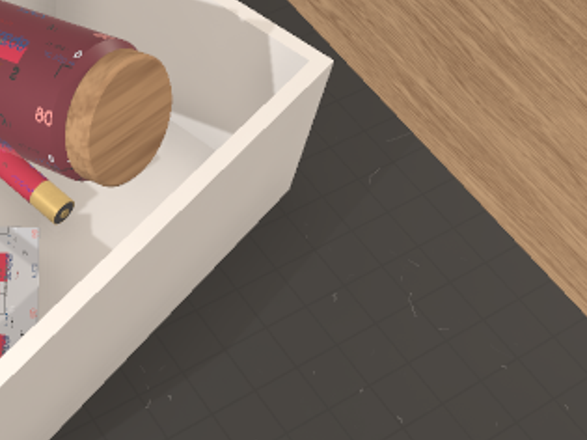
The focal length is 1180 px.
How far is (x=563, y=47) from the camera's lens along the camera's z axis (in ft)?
7.324

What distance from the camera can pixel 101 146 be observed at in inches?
21.85

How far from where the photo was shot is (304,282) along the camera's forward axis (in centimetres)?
71.5

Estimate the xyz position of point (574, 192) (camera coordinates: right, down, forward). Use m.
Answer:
(0.453, -0.046, 2.032)

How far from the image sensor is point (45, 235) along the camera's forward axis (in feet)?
2.265

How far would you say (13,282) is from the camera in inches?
24.93

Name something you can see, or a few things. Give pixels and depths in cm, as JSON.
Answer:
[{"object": "jar", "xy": [28, 82], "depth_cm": 55.3}]

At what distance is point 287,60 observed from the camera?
0.664m

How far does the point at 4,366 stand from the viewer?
20.04 inches

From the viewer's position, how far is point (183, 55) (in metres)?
0.713
